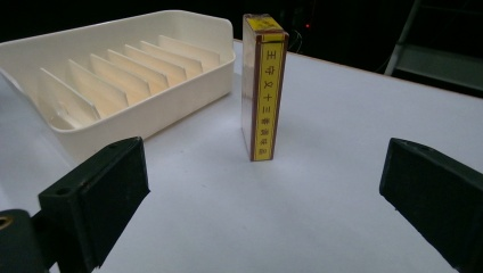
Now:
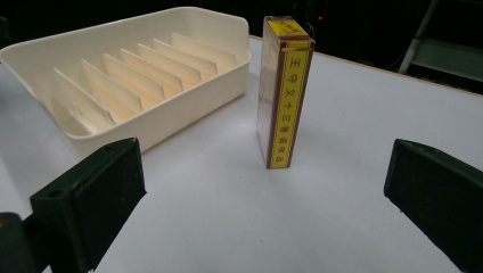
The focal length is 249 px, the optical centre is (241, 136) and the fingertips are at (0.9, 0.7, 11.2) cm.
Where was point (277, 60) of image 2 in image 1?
[254, 53]
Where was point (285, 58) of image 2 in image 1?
[261, 51]
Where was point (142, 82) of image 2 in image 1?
[129, 79]
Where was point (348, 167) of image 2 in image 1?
[329, 159]
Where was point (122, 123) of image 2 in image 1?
[108, 117]
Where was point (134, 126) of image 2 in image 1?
[121, 121]
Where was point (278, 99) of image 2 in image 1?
[257, 91]
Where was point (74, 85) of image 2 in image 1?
[61, 83]
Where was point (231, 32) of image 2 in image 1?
[216, 33]
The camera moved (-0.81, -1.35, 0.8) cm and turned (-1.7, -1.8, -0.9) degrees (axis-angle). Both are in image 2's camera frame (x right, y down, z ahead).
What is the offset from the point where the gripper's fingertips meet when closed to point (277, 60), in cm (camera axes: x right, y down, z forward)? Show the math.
In image 1: (254, 53)
Lens distortion: small
Without the rotation = (254, 53) rotated by (1.7, 1.8, 0.9) degrees = (263, 45)
Disparity in y = 45 - 60 = -15 px
Pixels from centre = 45 - 136 = -91 px
Depth = (focal length · move down - pixels from centre · move ahead) / disparity = (249 · (-1.35) - (-91) · 0.8) / (-15) = (-336.15 - (-72.8)) / (-15) = -263.35 / (-15) = 17.6 cm
Right of the camera = (x - centre x) · depth / focal length = (277 - 241) · 17.6 / 249 = 2.5 cm
Down from the camera = (y - centre y) · depth / focal length = (60 - 136) · 17.6 / 249 = -5.4 cm
Offset = (right, down, depth) - fingertips = (2.5, -5.4, 17.6) - (0.9, 0.7, 11.2) = (1.6, -6.1, 6.4) cm
Between the fingers? no
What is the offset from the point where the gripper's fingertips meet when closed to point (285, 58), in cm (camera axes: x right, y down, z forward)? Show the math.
In image 1: (261, 51)
Lens distortion: small
Without the rotation = (261, 51) rotated by (1.7, 1.8, 0.9) degrees = (271, 43)
Disparity in y = 43 - 58 = -15 px
Pixels from centre = 43 - 136 = -93 px
Depth = (focal length · move down - pixels from centre · move ahead) / disparity = (249 · (-1.35) - (-93) · 0.8) / (-15) = (-336.15 - (-74.4)) / (-15) = -261.75 / (-15) = 17.4 cm
Right of the camera = (x - centre x) · depth / focal length = (285 - 241) · 17.4 / 249 = 3.1 cm
Down from the camera = (y - centre y) · depth / focal length = (58 - 136) · 17.4 / 249 = -5.5 cm
Offset = (right, down, depth) - fingertips = (3.1, -5.5, 17.4) - (0.9, 0.7, 11.2) = (2.2, -6.2, 6.2) cm
Between the fingers? no
